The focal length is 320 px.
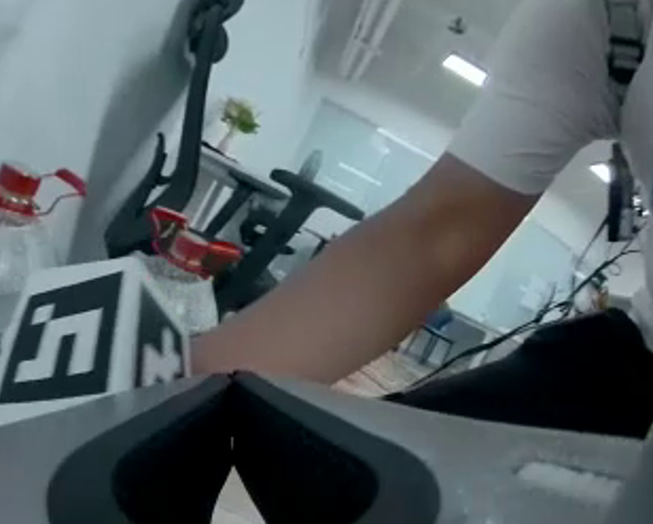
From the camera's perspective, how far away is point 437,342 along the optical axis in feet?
13.975

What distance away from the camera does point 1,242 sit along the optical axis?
0.261 metres

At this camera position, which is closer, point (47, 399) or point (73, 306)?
point (47, 399)

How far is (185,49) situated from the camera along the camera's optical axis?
0.837m

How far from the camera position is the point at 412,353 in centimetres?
430.2

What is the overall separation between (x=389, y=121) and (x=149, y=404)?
485.2 cm

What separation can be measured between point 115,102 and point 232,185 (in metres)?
0.631

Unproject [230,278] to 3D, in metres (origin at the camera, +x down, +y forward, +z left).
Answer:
(0.044, 0.728, 0.222)

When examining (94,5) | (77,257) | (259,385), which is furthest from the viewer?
(77,257)

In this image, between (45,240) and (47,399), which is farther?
(45,240)

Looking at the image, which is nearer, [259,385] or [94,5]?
[259,385]

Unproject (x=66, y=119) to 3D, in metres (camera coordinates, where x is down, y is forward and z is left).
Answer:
(-0.306, 0.502, 0.565)

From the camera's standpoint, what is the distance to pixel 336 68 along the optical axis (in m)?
4.078

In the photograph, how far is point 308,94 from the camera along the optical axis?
4235 mm

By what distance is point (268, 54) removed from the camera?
1.764 metres

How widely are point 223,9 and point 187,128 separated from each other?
30.7 cm

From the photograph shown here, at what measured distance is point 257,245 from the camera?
0.729 meters

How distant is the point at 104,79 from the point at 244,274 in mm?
599

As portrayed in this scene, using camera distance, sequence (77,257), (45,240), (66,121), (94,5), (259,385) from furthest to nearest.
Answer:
(77,257) → (66,121) → (94,5) → (45,240) → (259,385)

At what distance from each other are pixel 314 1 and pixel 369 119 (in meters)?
2.229

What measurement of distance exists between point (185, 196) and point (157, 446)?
26.65 inches

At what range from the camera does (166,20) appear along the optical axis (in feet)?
2.155

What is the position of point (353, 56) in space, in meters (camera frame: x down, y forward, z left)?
(-2.554, 3.600, -0.461)
